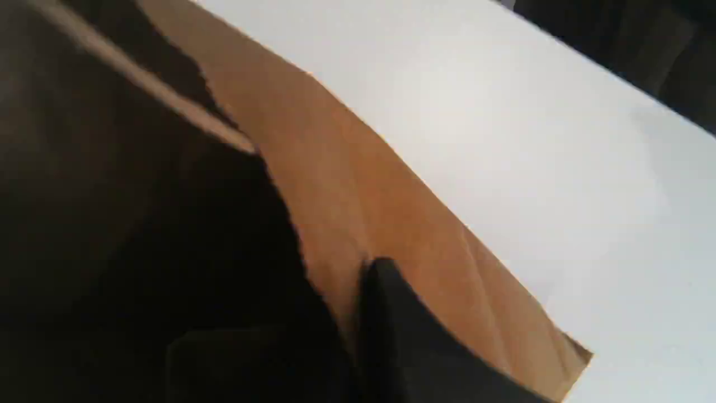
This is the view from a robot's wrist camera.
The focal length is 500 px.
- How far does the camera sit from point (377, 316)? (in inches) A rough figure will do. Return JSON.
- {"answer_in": 4}
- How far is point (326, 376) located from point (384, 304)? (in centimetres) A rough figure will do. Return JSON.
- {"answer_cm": 3}
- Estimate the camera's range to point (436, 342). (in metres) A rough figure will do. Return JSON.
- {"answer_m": 0.08}
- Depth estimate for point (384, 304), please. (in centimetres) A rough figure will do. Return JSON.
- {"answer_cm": 9}
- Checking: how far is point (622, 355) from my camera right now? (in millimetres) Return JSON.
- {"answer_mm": 358}
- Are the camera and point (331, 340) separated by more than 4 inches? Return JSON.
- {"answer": false}
